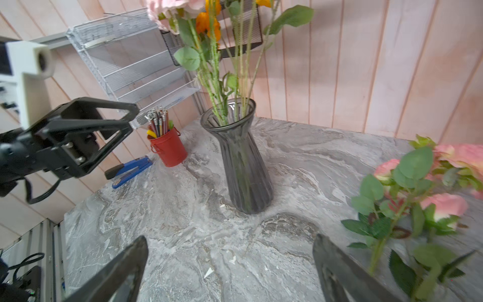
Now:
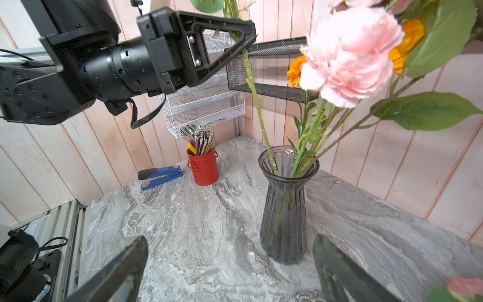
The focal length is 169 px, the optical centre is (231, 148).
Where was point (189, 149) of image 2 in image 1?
[148, 135]
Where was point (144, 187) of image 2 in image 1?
[116, 185]
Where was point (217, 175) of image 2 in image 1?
[186, 152]
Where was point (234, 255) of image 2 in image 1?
[207, 212]
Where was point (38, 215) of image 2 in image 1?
[10, 245]
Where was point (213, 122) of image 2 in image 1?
[171, 104]
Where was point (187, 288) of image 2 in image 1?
[168, 251]
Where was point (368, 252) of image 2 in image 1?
[318, 171]
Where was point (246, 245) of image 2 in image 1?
[217, 201]
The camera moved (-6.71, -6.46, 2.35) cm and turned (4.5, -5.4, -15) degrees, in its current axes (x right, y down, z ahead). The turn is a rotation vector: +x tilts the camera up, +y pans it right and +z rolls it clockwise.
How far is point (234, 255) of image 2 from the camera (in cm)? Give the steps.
Same point in image 1: (207, 212)
Lens distortion: small, but non-square pixels can throw off triangulation
Depth by eye ~ 38.3 cm
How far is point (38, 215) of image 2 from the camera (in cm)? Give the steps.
Same point in image 1: (10, 245)
Lens distortion: small, but non-square pixels can throw off triangulation
Depth by eye ~ 56.9 cm
